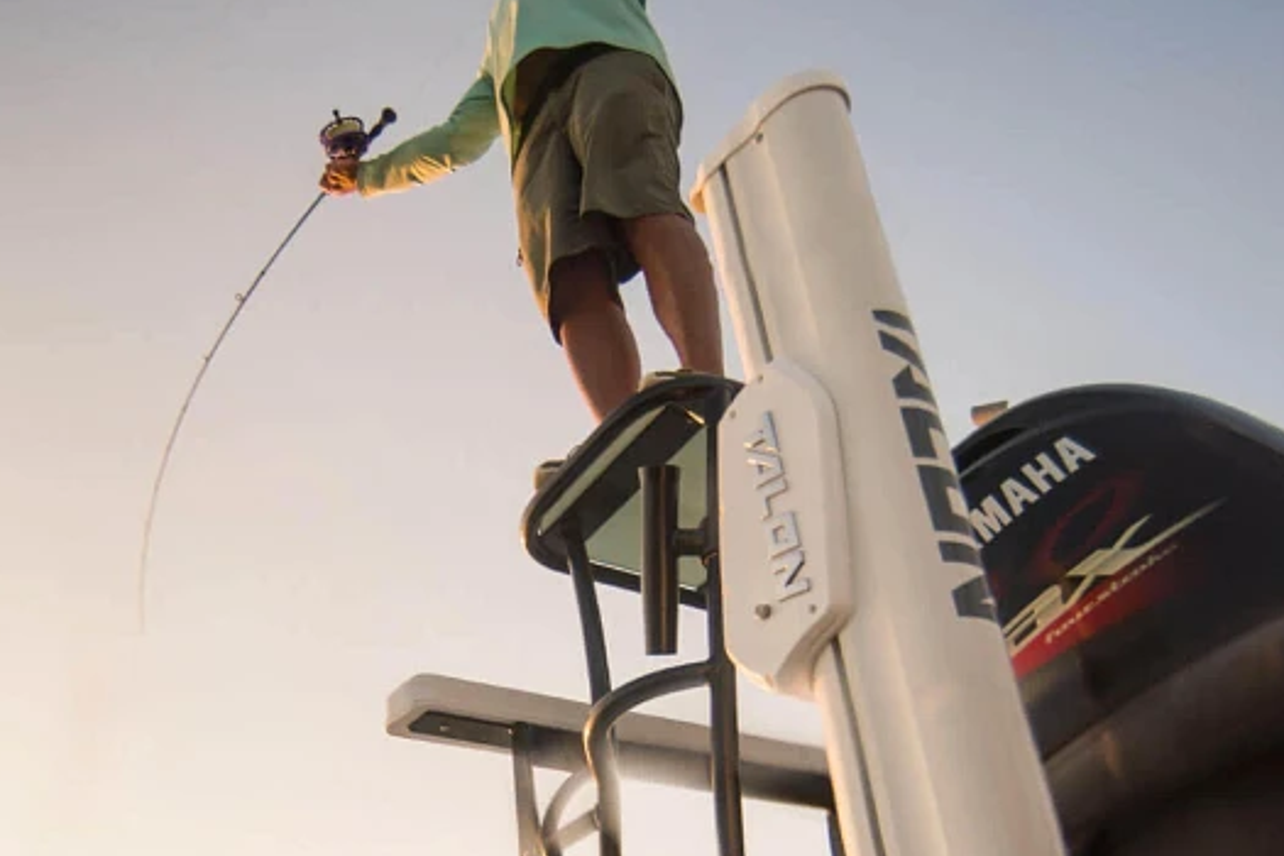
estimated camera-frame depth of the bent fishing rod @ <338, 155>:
4.616 metres
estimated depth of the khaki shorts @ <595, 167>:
3.593 metres
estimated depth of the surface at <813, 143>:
2.743 metres
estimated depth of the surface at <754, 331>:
2.752 metres
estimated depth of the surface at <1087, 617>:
2.844 metres
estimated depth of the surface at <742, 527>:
2.666 metres
